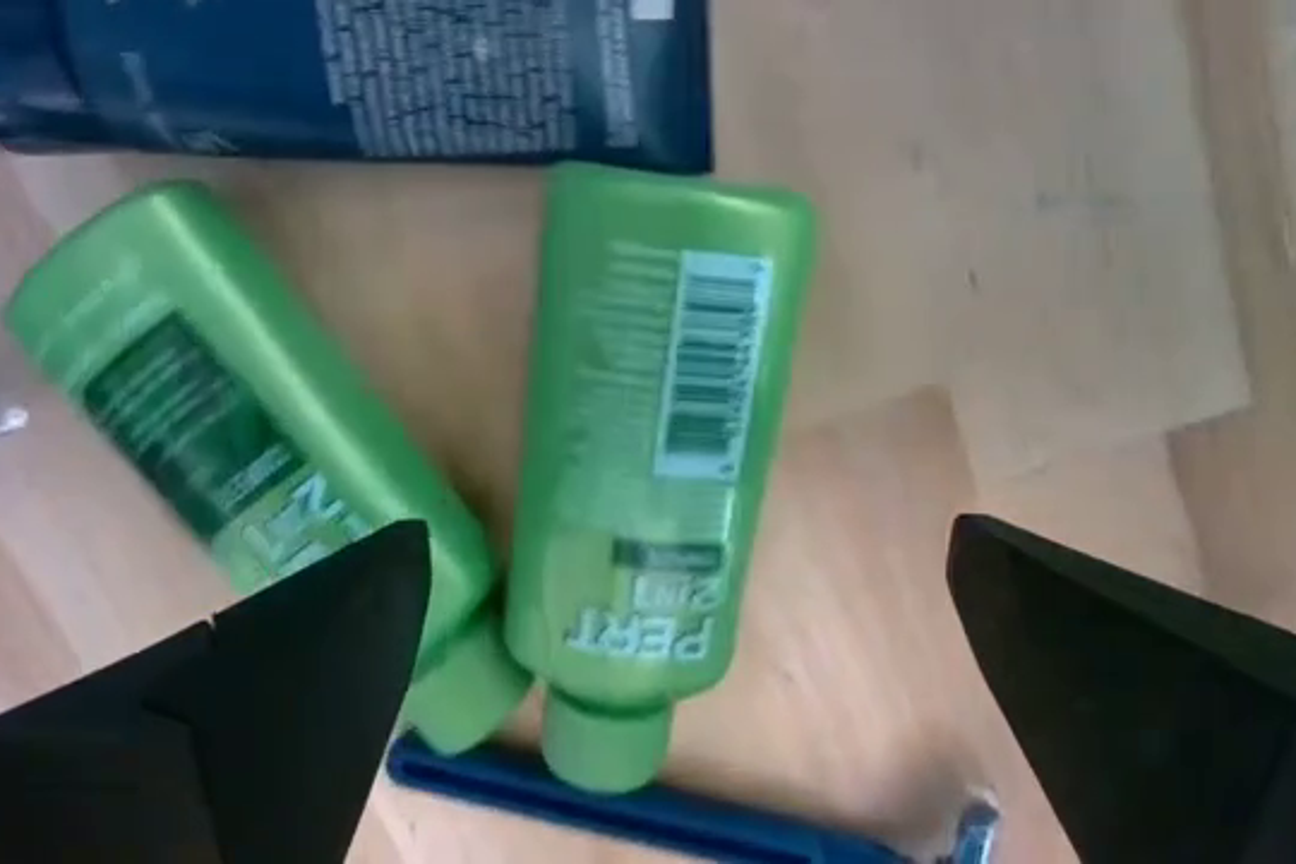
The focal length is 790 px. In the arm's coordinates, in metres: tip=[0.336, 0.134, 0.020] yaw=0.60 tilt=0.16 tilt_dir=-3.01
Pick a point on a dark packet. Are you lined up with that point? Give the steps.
Dark packet: at (351, 70)
Spot straight below the gripper: (711, 550)
Error right in the image ≈ -0.050 m
Error up in the image ≈ 0.066 m
Image right, in the arm's axes = (cos(yaw), sin(yaw)) = (cos(0.60), sin(0.60)) = (0.825, 0.565)
Image up, in the arm's axes = (-sin(yaw), cos(yaw)) = (-0.565, 0.825)
Move = error right × image right + error up × image up = -0.050 × (0.825, 0.565) + 0.066 × (-0.565, 0.825) = (-0.079, 0.026) m
New position = tip + move = (0.336, 0.134) + (-0.079, 0.026) = (0.257, 0.160) m
Length of the move = √((-0.079)² + 0.026²) = 0.083 m
Lined up (within 0.02 m)? 0.083 ≥ 0.02, so no
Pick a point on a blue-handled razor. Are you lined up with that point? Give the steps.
Blue-handled razor: at (663, 805)
Spot straight below the gripper: (711, 550)
Error right in the image ≈ -0.008 m
Error up in the image ≈ -0.063 m
Image right, in the arm's axes = (cos(yaw), sin(yaw)) = (cos(0.60), sin(0.60)) = (0.825, 0.565)
Image up, in the arm's axes = (-sin(yaw), cos(yaw)) = (-0.565, 0.825)
Move = error right × image right + error up × image up = -0.008 × (0.825, 0.565) + (-0.063) × (-0.565, 0.825) = (0.029, -0.056) m
New position = tip + move = (0.336, 0.134) + (0.029, -0.056) = (0.365, 0.078) m
Length of the move = √(0.029² + (-0.056)²) = 0.063 m
Lined up (within 0.02 m)? 0.063 ≥ 0.02, so no
